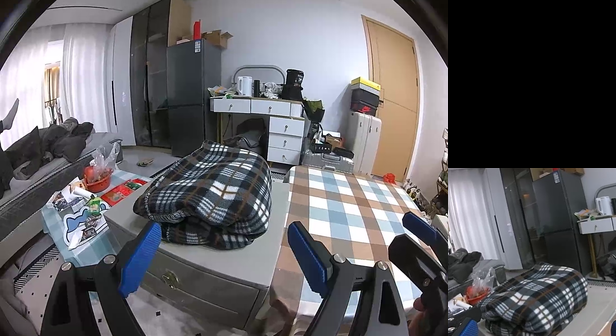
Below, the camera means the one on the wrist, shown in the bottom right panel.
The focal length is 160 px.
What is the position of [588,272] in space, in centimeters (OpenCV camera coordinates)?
(69.0, 24.6, 186.1)

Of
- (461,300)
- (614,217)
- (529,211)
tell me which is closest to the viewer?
(461,300)

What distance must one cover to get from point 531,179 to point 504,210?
0.770 m

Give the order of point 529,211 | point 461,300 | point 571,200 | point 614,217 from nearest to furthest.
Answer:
point 461,300, point 614,217, point 571,200, point 529,211

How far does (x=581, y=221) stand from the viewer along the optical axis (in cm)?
164.2

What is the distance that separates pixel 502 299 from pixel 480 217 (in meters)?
2.761

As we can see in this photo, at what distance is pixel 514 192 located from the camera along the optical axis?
2342 millimetres

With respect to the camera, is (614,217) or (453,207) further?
(453,207)

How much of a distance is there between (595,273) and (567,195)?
3.191 ft

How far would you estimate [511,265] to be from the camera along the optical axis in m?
2.818

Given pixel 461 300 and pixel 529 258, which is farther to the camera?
pixel 529 258

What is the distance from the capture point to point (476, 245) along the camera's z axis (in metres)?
2.751

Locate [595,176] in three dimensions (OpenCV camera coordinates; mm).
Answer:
(794, -1001, 1788)

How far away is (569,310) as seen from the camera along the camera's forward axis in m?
0.324

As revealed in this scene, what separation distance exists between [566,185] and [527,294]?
1686 mm

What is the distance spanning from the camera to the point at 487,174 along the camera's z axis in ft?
8.843

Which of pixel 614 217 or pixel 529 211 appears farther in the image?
pixel 529 211

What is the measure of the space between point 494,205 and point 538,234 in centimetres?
112.0

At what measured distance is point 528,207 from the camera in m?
2.218

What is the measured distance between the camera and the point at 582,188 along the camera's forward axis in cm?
195.6

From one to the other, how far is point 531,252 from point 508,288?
6.620 feet

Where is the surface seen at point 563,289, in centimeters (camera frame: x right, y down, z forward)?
(7.0, 8.3, 34.1)

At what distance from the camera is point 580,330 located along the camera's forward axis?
307 millimetres
